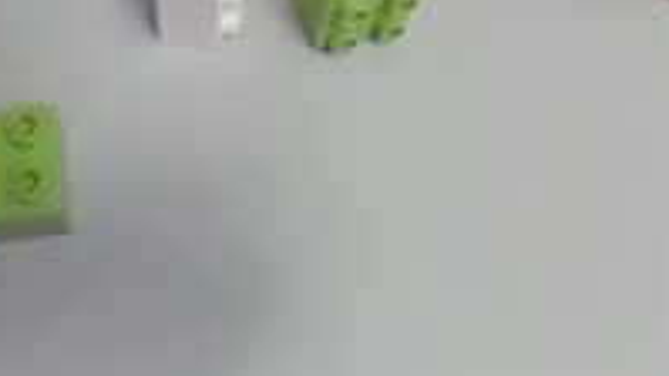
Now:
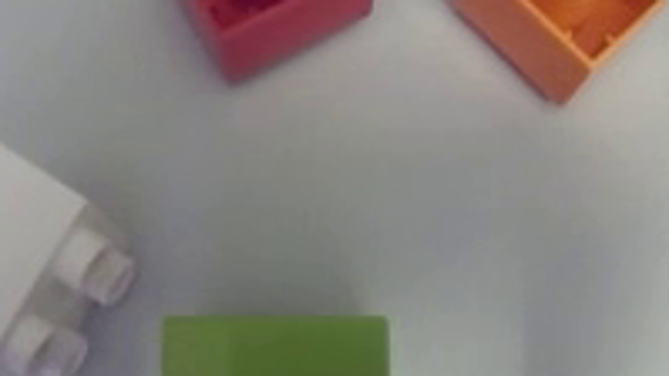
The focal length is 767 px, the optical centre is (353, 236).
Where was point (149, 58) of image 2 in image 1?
out of view
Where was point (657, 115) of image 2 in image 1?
out of view
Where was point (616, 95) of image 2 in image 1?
out of view
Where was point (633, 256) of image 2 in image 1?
out of view
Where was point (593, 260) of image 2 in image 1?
out of view
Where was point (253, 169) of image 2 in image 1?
out of view
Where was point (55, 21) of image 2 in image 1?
out of view
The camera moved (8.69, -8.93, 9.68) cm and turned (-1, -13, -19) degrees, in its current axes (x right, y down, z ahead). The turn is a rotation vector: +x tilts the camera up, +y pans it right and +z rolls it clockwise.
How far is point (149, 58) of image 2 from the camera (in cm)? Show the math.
In image 1: out of view, so can't triangulate
Estimated depth ≈ 14.6 cm
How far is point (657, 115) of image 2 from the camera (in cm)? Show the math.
In image 1: out of view, so can't triangulate
Estimated depth ≈ 14.9 cm
